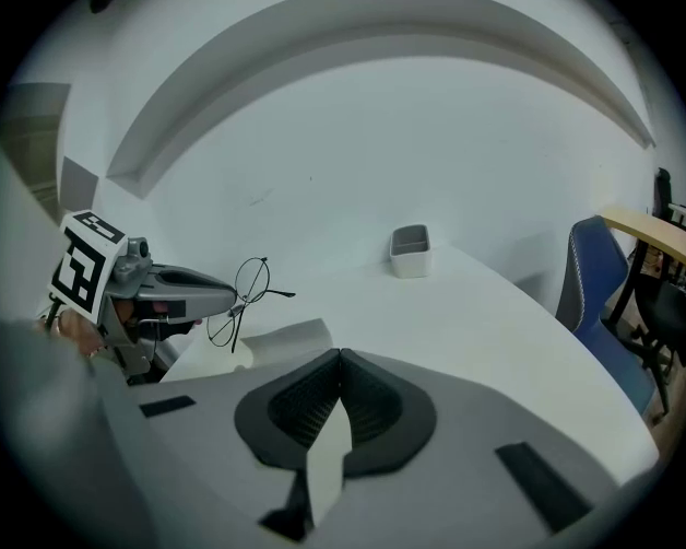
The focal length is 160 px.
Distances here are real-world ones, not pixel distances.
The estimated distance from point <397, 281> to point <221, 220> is 0.52 meters.
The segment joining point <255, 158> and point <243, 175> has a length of 0.06 meters.
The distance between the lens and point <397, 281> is 0.35 meters.
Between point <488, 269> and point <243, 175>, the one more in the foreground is point <488, 269>.
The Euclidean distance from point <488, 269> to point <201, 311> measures 0.47 meters.
